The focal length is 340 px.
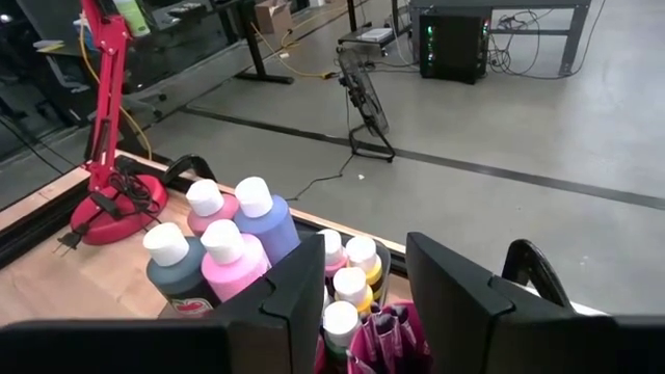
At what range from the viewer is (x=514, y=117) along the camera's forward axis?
2124 mm

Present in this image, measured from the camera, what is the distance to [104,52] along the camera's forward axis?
1.683 ft

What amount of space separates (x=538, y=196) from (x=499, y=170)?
0.250m

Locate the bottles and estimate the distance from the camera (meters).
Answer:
(234, 244), 0.252 meters

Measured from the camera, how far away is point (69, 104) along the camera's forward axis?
9.719 ft

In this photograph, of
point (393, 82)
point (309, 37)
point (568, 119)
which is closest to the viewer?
point (568, 119)

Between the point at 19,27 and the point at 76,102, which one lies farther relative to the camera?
the point at 76,102

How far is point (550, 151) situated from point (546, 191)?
350 mm

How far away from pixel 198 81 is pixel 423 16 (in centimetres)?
242.9

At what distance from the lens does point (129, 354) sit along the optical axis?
35 millimetres

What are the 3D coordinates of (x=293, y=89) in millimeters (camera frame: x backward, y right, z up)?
(-3029, -415, 874)

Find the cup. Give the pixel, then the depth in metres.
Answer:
[387,338], 0.222 metres

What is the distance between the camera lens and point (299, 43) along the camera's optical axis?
157.36 inches

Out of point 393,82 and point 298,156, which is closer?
point 298,156

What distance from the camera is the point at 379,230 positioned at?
5.189 ft

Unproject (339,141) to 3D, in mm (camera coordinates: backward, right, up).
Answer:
(-2236, -2, 298)

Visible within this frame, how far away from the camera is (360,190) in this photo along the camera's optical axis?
1.820 meters

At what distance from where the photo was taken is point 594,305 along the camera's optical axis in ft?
3.795

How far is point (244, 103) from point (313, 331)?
3.101 m
